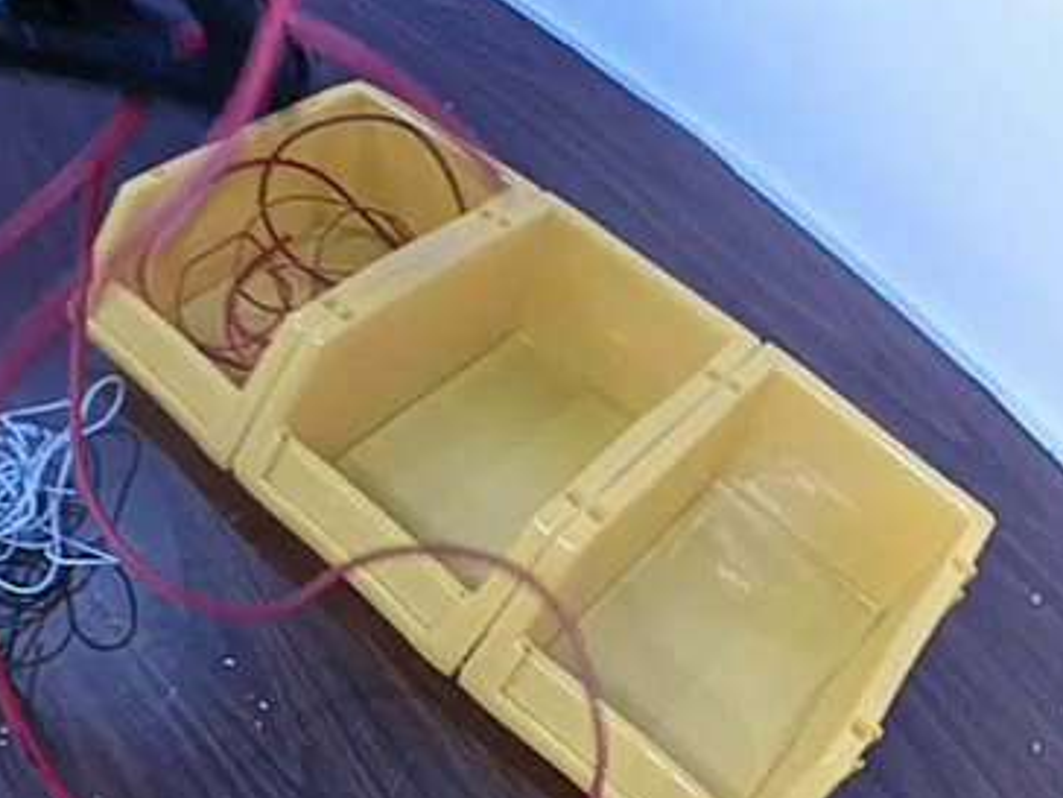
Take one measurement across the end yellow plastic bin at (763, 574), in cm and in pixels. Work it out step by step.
True size ≈ 12.2 cm
Opposite edges: (618, 479), (876, 738)
Apparent size = √((876 - 618)² + (738 - 479)²) = 366 px
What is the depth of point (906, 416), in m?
0.50
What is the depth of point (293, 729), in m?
0.35
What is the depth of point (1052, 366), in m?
0.52
